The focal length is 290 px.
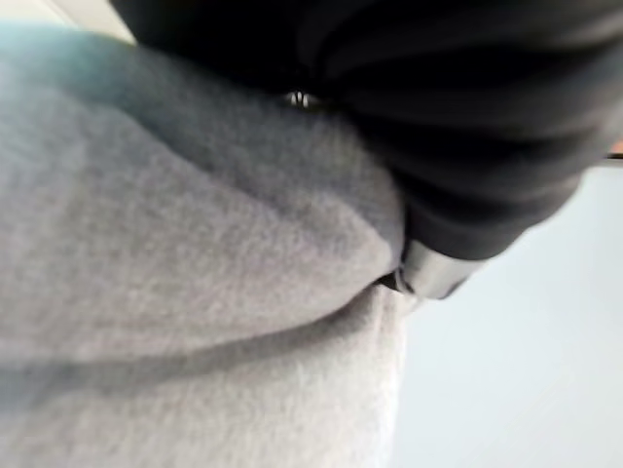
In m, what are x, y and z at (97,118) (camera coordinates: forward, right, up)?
(0.055, -0.042, 0.024)

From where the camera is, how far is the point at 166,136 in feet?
0.20

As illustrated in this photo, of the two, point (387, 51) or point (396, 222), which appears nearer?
point (387, 51)

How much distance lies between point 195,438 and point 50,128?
0.07m

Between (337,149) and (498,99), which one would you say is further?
(337,149)

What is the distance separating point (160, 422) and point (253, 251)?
4.0 cm

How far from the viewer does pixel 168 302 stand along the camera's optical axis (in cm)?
6.0

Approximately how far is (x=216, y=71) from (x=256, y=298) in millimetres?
50

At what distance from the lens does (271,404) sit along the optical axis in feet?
0.24

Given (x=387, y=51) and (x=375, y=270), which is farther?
(x=375, y=270)

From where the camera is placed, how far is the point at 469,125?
49 millimetres

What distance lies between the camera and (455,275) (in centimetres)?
7.6

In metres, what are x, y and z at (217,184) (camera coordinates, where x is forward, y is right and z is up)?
(0.061, -0.021, 0.012)

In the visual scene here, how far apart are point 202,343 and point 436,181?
0.202 feet

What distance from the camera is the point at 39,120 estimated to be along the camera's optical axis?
5.2 centimetres

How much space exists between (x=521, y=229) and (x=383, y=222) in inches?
1.13

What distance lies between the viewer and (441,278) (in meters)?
0.08

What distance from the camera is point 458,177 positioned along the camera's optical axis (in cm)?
5.5

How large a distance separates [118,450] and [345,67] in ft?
0.28

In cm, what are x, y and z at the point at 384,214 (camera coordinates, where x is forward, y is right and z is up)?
(7.0, 1.5, 0.7)

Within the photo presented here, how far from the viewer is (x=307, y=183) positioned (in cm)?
6.6
